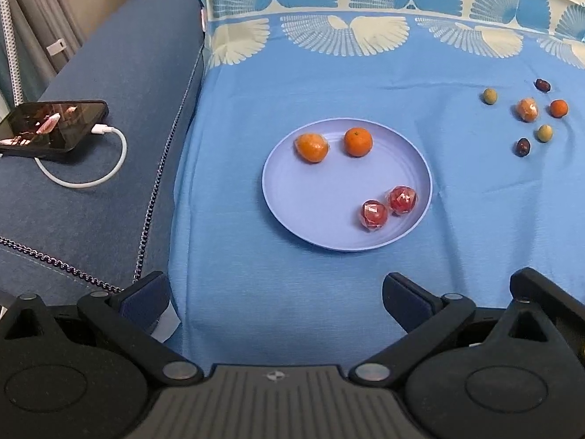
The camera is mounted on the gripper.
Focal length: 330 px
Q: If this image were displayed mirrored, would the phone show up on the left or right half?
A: right
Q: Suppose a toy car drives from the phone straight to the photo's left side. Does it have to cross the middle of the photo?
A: no
